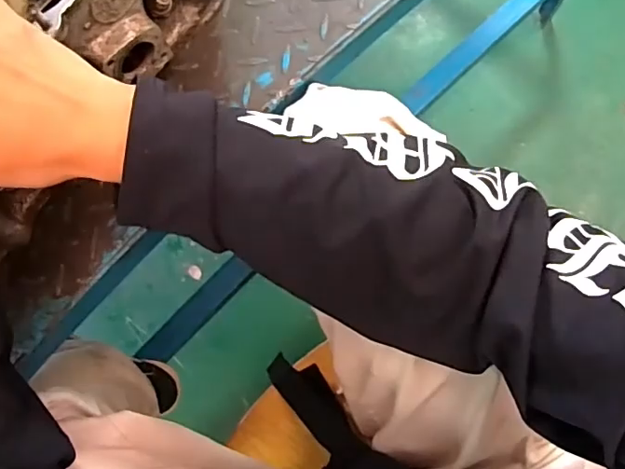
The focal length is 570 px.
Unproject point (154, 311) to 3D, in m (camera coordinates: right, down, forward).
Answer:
(-0.317, 0.155, 1.107)

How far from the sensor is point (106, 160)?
0.893 feet

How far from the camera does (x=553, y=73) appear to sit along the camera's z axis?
113.4cm

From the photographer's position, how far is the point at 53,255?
0.414m

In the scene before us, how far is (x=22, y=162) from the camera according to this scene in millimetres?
256

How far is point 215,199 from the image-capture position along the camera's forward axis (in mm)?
279

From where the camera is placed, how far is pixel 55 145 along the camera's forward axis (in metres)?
0.260

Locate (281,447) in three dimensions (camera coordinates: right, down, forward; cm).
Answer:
(-4.0, 24.2, 62.1)

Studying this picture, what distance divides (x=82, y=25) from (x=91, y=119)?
0.353ft

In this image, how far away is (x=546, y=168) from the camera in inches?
42.62

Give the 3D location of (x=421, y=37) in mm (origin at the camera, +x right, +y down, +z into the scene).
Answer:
(226, -419, 1152)

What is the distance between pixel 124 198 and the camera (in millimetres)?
266

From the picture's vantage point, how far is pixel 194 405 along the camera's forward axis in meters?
1.165
